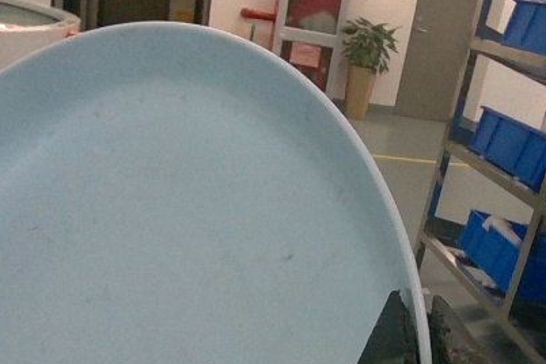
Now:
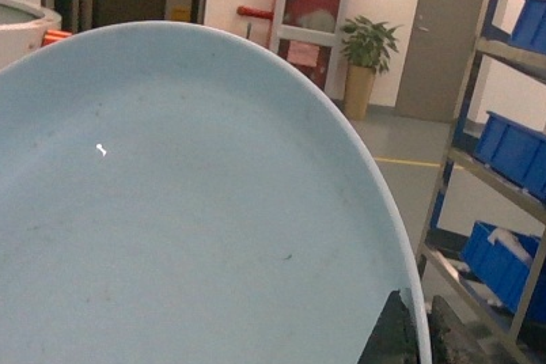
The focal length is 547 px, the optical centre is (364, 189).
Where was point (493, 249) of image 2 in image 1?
[488, 235]
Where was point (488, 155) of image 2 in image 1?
[482, 147]
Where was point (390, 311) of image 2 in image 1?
on the gripper
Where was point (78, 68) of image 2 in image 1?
moved
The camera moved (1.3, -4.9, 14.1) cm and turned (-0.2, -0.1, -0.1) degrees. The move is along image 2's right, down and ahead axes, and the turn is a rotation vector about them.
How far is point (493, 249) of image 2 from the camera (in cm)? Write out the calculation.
In image 1: (488, 235)
Lens distortion: small
With the camera's turn undone = (488, 235) rotated by (0.2, 0.1, 0.1) degrees = (489, 233)
Shift in y = 233 - 249 = -16 px
Pixels from centre = 233 - 189 = 44 px
Depth = (focal length * move down - pixels from centre * move ahead) / shift = (547 * (-4.9) - 44 * 14.1) / (-16) = (-2680.3 - 620.4) / (-16) = -3300.7 / (-16) = 206.3 cm
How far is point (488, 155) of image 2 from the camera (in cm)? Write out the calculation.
In image 1: (482, 147)
Lens distortion: small
With the camera's turn undone = (482, 147) rotated by (0.2, 0.1, 0.1) degrees = (483, 145)
Shift in y = 145 - 155 = -10 px
Pixels from centre = 145 - 189 = -44 px
Depth = (focal length * move down - pixels from centre * move ahead) / shift = (547 * (-4.9) - (-44) * 14.1) / (-10) = (-2680.3 - (-620.4)) / (-10) = -2059.9 / (-10) = 206.0 cm
